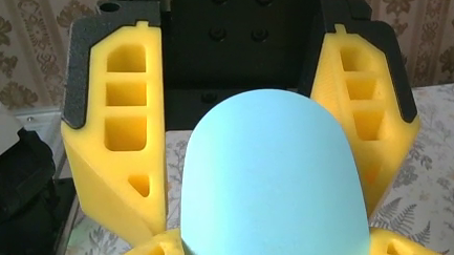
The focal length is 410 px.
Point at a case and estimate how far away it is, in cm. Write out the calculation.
Position in the image: (276, 215)
Opposite edges: (180, 220), (367, 220)
Size in the image = 367 − 180 = 187 px
Real size ≈ 3.9 cm
Depth = focal length × real size ÷ size in the image = 410 × 3.9 ÷ 187 = 8.6 cm
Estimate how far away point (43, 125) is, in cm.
69.8
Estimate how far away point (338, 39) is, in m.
0.13
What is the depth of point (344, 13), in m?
0.14
